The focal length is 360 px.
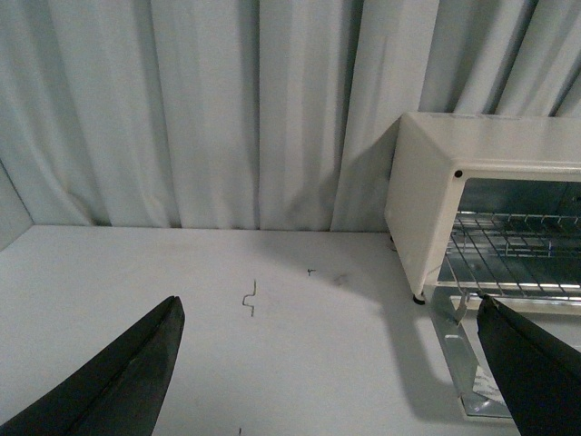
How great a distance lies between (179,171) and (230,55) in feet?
0.597

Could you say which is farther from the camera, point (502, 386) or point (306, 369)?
point (306, 369)

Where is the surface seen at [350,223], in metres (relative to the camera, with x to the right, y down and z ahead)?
(0.099, 0.001, 0.594)

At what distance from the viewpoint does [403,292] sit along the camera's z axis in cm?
48.5

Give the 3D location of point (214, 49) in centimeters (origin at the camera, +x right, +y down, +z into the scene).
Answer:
(-9.4, -21.6, 44.8)

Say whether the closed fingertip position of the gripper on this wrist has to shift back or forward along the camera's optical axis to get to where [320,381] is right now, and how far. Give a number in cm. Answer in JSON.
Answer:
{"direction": "forward", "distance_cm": 26.9}

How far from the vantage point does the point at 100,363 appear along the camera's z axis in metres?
0.072

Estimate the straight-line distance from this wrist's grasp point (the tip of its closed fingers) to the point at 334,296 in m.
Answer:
0.389

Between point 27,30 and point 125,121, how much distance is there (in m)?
0.146

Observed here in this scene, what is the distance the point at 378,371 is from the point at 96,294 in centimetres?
36.5

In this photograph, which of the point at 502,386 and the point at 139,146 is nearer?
the point at 502,386

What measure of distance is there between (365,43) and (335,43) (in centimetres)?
3.7

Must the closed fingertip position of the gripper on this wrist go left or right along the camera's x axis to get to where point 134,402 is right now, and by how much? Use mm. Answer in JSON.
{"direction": "left", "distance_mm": 41}

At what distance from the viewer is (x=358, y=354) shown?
40.0 centimetres

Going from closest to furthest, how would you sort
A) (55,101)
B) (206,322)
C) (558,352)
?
(558,352), (206,322), (55,101)

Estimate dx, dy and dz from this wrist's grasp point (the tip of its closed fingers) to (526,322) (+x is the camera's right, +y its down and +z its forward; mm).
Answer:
(47, 2, -16)

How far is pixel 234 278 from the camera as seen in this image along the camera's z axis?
0.508 meters

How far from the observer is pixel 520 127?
1.487 ft

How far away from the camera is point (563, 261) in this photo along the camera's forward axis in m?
0.482

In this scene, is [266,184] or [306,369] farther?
[266,184]

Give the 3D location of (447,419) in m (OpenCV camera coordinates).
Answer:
(0.147, 0.183, 0.336)

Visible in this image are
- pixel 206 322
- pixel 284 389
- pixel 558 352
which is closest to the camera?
pixel 558 352

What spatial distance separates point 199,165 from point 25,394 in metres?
0.336

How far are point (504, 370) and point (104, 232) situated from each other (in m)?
0.624

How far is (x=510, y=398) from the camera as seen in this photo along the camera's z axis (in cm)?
8.6

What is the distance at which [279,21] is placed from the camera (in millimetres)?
424

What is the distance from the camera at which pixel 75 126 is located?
510mm
